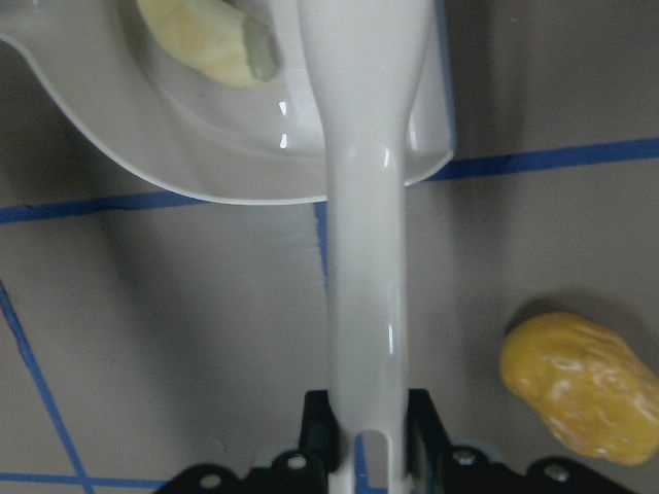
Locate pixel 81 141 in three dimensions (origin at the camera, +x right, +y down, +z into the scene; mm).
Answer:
(-148, -60, 277)

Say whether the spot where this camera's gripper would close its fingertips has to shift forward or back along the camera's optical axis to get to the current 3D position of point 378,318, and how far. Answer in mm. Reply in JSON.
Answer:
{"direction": "back", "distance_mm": 19}

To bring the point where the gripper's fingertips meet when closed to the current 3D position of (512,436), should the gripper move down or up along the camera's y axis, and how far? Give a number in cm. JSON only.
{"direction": "down", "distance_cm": 6.5}

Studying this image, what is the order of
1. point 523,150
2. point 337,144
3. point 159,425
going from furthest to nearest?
point 159,425 → point 523,150 → point 337,144

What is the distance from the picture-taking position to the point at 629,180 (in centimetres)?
23.3

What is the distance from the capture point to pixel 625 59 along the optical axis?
21.1 cm

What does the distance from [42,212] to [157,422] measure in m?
0.172

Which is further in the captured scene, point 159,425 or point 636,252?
point 159,425

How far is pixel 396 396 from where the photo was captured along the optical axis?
142 millimetres

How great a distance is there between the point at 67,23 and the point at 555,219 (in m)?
0.242

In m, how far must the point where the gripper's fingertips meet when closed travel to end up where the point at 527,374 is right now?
0.125

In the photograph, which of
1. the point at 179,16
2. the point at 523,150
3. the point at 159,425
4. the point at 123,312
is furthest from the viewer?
the point at 159,425

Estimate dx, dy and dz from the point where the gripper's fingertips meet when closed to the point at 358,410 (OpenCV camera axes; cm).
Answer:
(-0.4, -1.0, -1.8)

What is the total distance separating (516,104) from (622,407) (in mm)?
155

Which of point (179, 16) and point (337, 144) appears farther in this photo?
point (179, 16)

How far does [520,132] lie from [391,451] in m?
0.165

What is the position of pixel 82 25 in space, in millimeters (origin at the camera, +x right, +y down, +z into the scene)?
(-106, -92, 198)

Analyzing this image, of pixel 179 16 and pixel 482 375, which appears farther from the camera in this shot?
pixel 482 375

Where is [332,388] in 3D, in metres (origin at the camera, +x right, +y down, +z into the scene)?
(-0.001, 0.044, 0.145)

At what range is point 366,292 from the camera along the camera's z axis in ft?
0.459

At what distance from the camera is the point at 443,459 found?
0.114 m

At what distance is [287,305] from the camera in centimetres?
29.5

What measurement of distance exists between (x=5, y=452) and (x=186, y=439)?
178 millimetres

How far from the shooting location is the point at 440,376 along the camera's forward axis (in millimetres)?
298

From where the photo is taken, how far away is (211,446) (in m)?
0.356

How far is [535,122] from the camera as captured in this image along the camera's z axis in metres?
0.230

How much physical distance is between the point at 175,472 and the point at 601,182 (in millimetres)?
363
